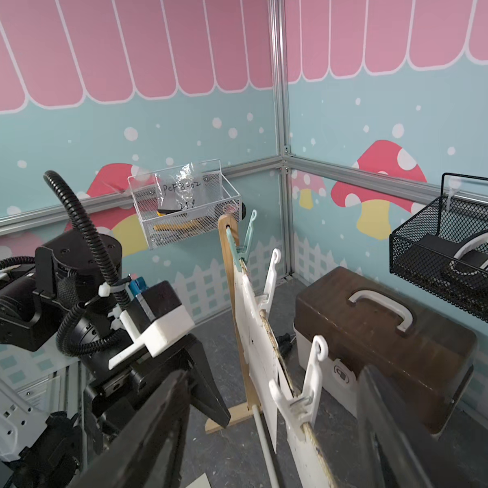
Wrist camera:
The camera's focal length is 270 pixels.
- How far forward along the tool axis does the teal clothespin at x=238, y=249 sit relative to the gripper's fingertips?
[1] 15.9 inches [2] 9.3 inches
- 2
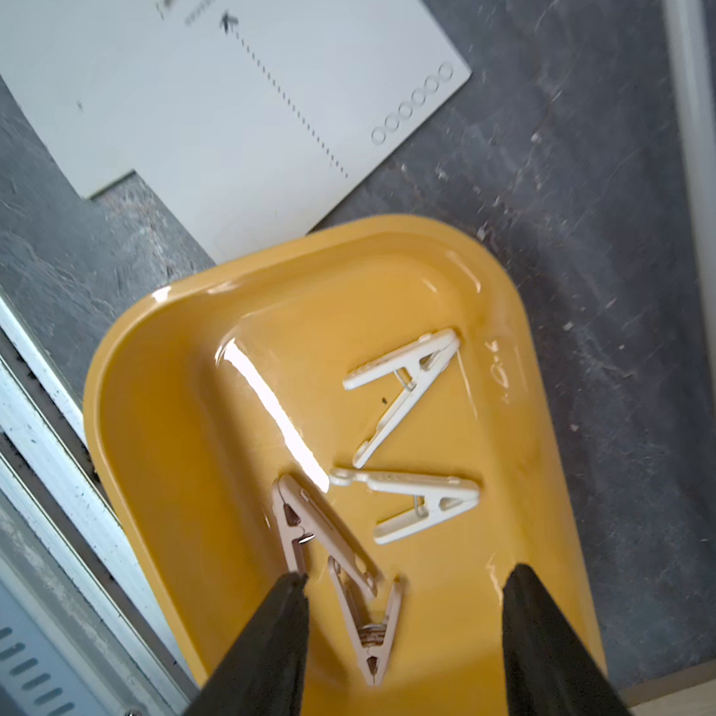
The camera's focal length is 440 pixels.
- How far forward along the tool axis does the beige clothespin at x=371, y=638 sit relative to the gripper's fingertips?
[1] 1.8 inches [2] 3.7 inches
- 2
